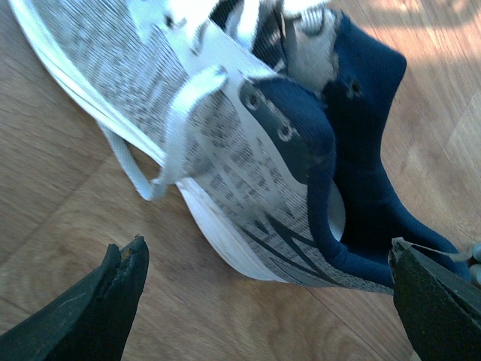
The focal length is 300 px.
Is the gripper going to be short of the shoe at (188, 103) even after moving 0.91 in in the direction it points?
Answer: no
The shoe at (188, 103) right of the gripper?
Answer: no
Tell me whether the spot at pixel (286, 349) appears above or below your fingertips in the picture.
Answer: below
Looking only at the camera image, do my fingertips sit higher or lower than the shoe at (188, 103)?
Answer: lower
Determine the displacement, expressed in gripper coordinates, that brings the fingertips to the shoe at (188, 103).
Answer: left: 1.0 in, up: 1.8 in, forward: 0.4 in
